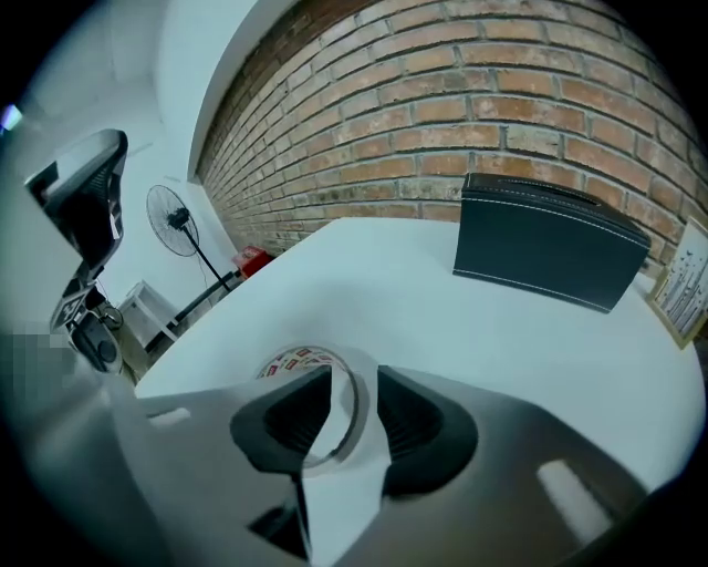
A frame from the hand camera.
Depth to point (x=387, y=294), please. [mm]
189 millimeters.

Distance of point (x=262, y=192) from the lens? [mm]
811 millimeters.

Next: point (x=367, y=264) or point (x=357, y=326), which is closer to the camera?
Point (x=357, y=326).

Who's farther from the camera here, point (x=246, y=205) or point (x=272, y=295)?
Point (x=246, y=205).

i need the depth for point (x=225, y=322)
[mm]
212 millimeters.

